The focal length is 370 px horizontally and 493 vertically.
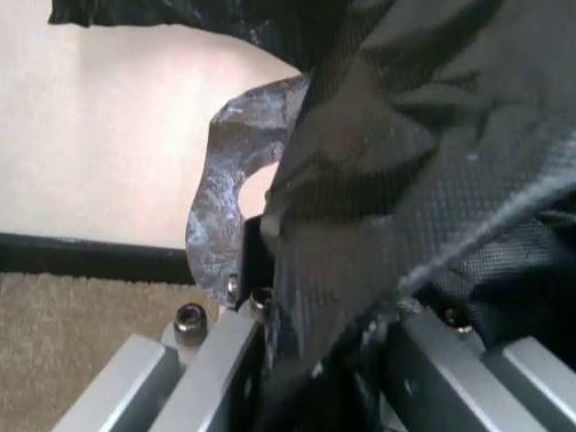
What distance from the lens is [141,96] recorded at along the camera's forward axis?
36.8 cm

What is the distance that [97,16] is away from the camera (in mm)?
254

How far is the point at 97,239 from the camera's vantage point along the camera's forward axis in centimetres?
46.4

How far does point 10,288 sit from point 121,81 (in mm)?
257

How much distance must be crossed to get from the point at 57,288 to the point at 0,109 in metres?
0.195

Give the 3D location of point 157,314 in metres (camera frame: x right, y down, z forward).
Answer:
(-0.182, 0.103, 0.504)

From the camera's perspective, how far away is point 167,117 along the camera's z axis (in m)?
0.390

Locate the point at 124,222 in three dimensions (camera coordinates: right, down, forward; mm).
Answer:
(-209, 6, 459)

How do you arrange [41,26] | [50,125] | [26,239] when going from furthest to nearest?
1. [26,239]
2. [50,125]
3. [41,26]

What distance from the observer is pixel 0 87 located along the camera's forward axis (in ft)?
1.056

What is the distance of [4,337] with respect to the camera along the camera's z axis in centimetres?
40.4

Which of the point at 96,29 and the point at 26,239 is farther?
the point at 26,239

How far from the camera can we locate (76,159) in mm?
388

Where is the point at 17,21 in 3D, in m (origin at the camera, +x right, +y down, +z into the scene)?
(-0.229, -0.124, 0.295)

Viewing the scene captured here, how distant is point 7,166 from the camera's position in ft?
1.210

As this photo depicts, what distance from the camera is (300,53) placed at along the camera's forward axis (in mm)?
363

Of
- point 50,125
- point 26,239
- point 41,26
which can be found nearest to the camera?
point 41,26

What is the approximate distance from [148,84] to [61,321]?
0.255m

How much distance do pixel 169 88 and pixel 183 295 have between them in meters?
0.251

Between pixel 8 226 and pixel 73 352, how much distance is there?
135 millimetres

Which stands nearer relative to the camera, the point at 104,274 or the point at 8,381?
the point at 8,381

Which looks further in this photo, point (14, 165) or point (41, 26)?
point (14, 165)

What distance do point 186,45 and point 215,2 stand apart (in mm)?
52
